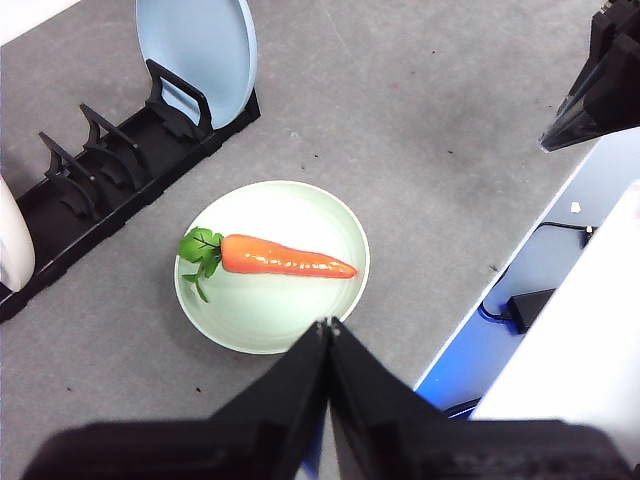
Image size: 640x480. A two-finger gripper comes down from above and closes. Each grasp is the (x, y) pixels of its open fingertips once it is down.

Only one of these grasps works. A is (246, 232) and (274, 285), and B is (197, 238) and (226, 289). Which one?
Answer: A

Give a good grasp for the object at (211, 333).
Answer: [[260, 232], [273, 286]]

